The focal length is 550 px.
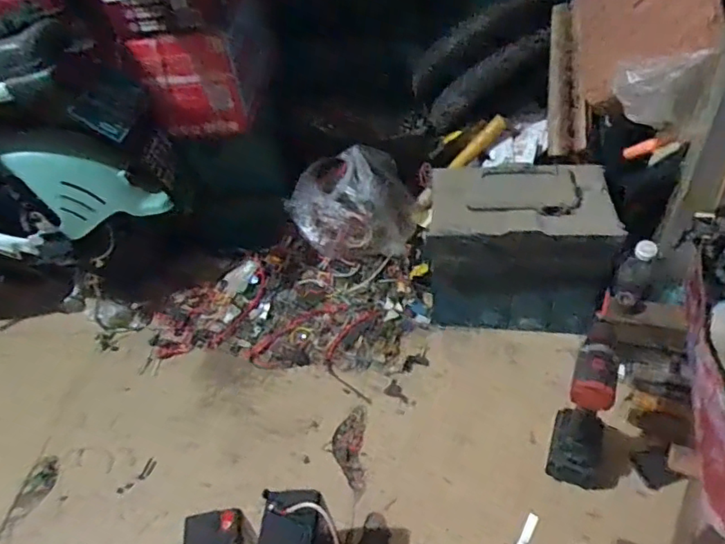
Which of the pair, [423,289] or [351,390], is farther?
[423,289]

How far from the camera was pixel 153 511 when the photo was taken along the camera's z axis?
36.20 inches

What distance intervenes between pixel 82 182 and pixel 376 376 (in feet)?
2.168

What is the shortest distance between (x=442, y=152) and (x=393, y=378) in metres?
0.535

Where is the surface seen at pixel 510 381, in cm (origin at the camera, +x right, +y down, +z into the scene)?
(27.3, 20.2, 102.1)

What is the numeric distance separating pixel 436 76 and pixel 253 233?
1.825ft

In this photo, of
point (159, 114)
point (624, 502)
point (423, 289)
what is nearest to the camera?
point (624, 502)

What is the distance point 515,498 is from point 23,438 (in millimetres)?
988

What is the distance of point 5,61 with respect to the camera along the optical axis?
0.845 metres

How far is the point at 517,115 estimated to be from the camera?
120.6 cm

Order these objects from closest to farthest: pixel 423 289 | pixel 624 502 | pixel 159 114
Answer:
pixel 624 502 → pixel 159 114 → pixel 423 289

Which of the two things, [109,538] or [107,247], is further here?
[107,247]

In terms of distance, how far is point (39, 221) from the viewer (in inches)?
42.38

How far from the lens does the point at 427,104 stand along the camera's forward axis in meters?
1.239

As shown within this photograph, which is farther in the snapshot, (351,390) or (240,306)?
(240,306)

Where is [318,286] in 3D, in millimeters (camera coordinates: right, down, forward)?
(-97, 33, 1223)

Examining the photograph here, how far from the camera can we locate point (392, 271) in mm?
1224

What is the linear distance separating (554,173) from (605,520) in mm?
575

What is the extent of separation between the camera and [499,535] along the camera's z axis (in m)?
0.837

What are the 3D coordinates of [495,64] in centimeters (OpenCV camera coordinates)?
(28.6, -44.6, 118.3)

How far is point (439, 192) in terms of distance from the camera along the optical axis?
1006 mm

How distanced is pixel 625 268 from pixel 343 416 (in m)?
0.555

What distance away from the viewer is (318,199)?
46.82 inches
